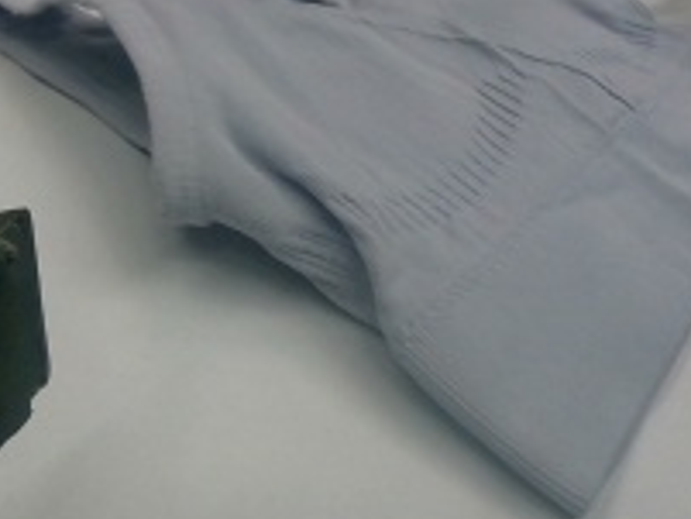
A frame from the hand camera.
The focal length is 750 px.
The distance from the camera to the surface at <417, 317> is 199 mm.
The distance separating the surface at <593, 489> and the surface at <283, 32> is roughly 176 mm.
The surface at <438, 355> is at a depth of 194 mm.
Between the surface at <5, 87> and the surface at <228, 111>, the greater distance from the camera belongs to the surface at <5, 87>.
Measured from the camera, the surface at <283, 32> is 260 mm away.
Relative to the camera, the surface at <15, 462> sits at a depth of 175 mm.
